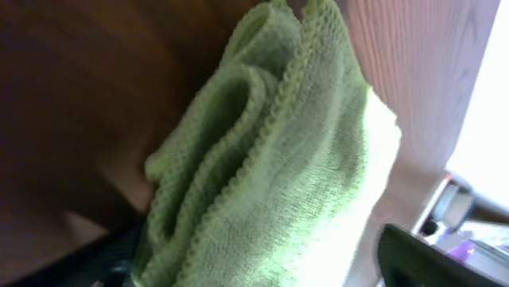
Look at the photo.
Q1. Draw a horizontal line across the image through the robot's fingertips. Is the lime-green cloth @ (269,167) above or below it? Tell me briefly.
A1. In the image, the lime-green cloth @ (269,167) is above the robot's fingertips.

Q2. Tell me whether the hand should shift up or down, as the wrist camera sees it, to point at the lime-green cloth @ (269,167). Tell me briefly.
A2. Shift up, then it points at the lime-green cloth @ (269,167).

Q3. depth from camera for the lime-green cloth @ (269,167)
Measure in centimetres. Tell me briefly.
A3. About 8.5 centimeters from the camera.

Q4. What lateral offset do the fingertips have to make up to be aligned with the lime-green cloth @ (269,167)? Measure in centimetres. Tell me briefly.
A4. Close to 0.5 centimeters right.

